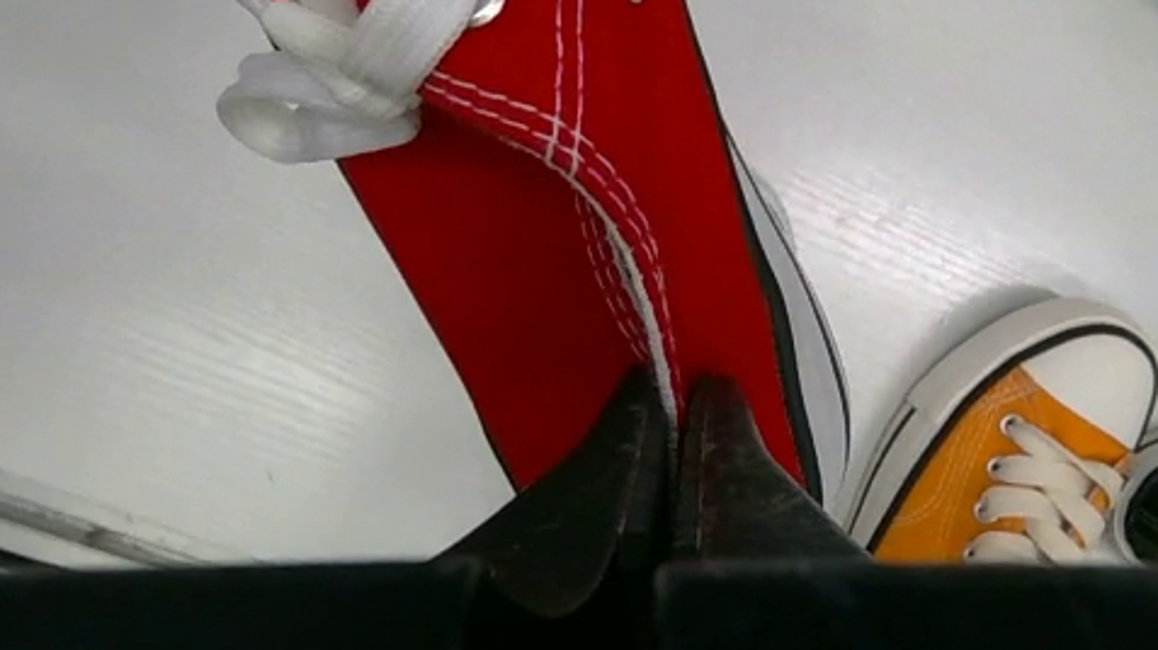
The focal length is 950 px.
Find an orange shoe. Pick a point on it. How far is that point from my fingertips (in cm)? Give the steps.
Where the fingertips would meet: pixel (685, 386), depth: about 14.9 cm
Orange shoe: pixel (998, 464), depth: about 36.0 cm
Forward = object depth - fingertip depth = 36.0 - 14.9 = 21.1 cm
Right of the fingertips: about 11.1 cm
Down from the fingertips: about 5.3 cm
Distance = sqrt(forward^2 + right^2 + down^2) = sqrt(21.1^2 + 11.1^2 + 5.3^2) = 24.4 cm
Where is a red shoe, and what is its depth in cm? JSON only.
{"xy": [469, 3], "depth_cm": 11.3}
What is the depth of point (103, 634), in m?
0.033
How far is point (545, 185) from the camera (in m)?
0.135
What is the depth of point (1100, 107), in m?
0.400
